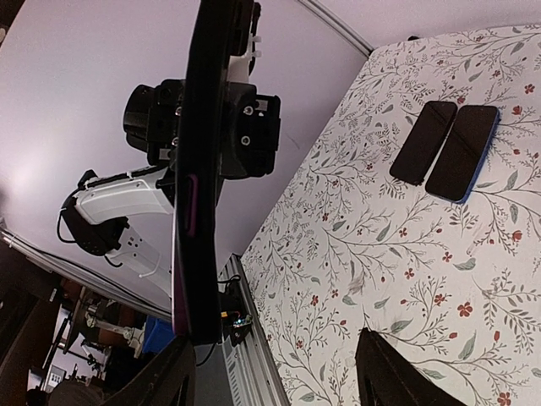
| the spot at (446, 90) observed depth | 39 cm |
| more distant: the spot at (262, 344) or the spot at (317, 309) | the spot at (262, 344) |
| camera-nearest of the spot at (456, 260) and the spot at (325, 69) | the spot at (456, 260) |
| the spot at (446, 90) / the spot at (325, 69) distance | 43 cm |
